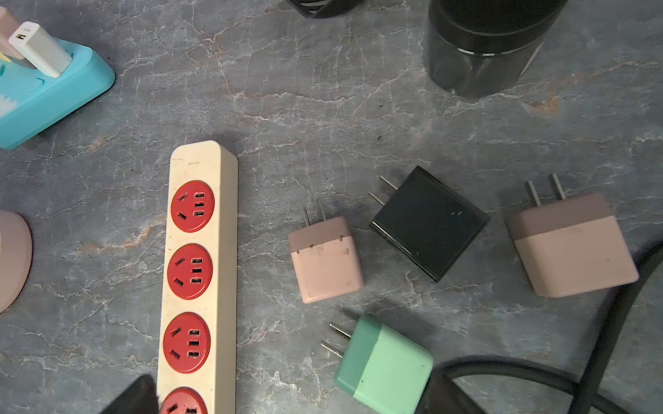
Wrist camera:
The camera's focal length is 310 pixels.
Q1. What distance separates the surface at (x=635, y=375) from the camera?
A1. approximately 19.4 cm

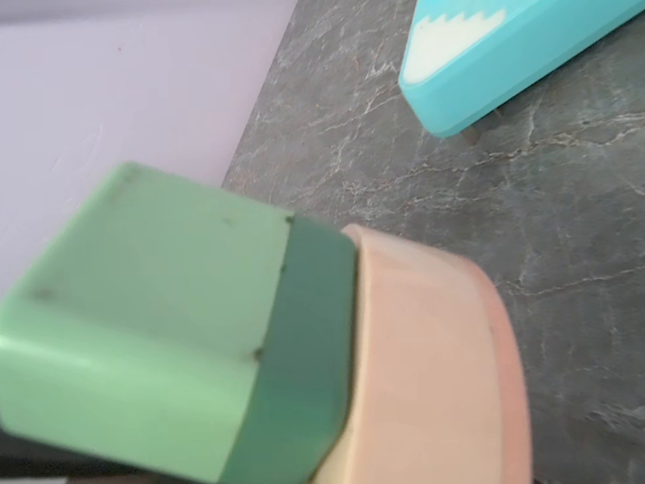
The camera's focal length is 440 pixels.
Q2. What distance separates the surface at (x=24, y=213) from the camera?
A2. approximately 43.8 cm

